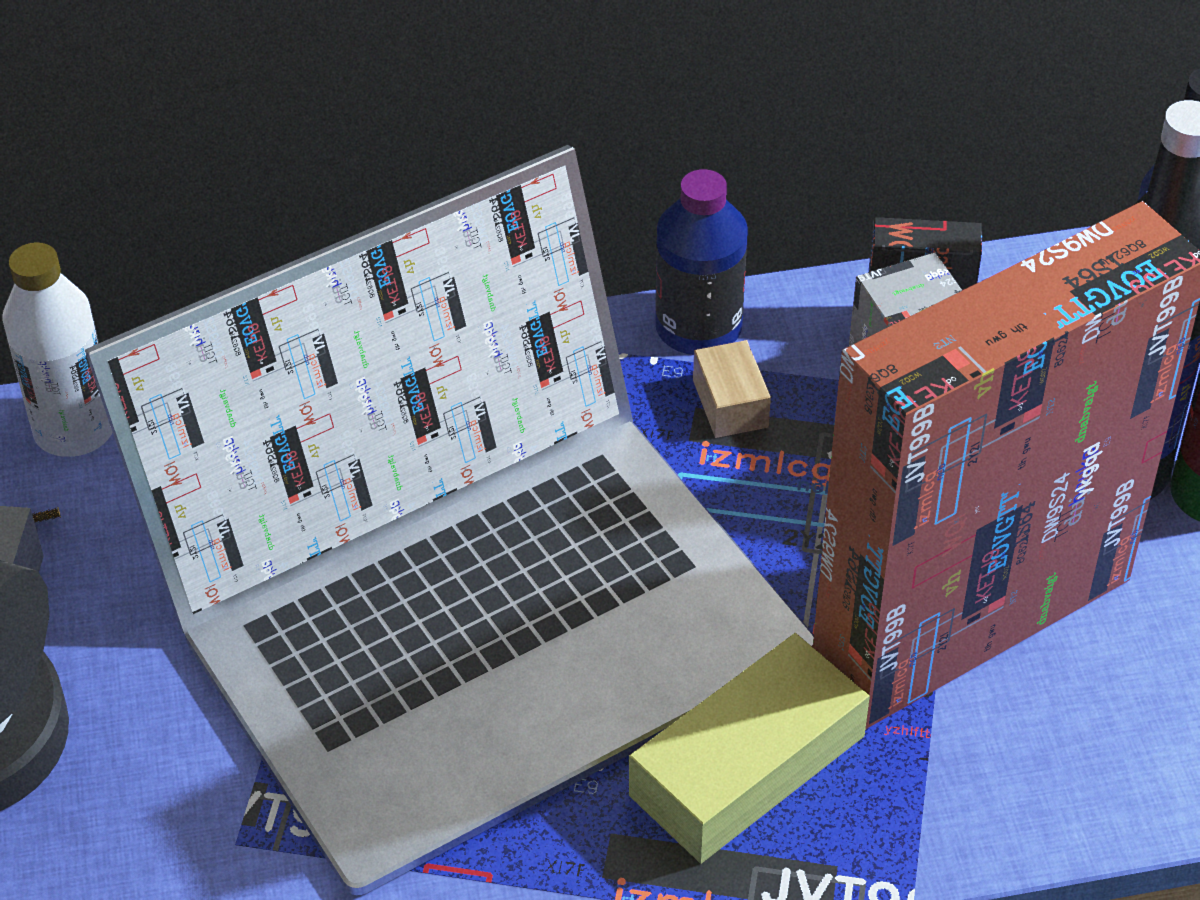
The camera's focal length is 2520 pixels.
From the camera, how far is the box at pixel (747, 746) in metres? 1.47 m
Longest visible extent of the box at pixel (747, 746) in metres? 0.14 m
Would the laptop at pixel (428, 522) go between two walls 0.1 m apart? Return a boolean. false
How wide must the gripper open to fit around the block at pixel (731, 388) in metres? 0.04 m
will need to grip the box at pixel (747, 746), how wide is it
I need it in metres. 0.07 m
